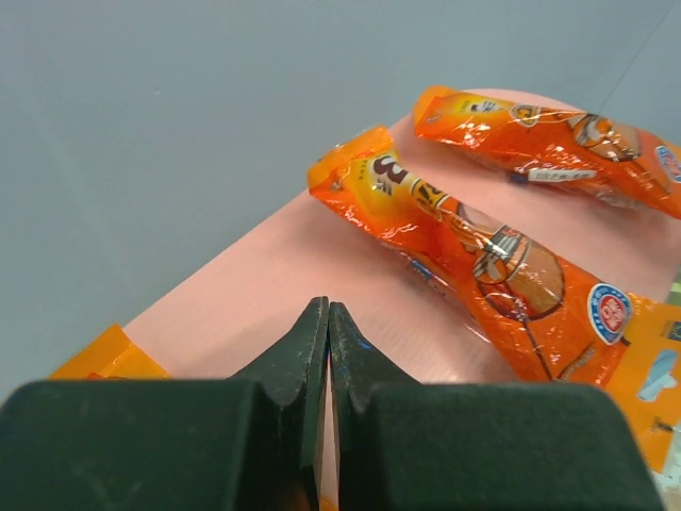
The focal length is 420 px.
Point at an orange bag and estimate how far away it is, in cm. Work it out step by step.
Pixel: (570, 149)
Endpoints: (542, 183), (559, 110)
Apparent size = √((559 − 542)² + (183 − 110)²) = 75 px
Physical size ≈ 3.9 cm
Distance = focal length × physical size / apparent size = 420 × 3.9 / 75 = 21.8 cm
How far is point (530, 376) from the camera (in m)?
0.154
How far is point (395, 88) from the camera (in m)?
0.447
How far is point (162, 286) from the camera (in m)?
0.456
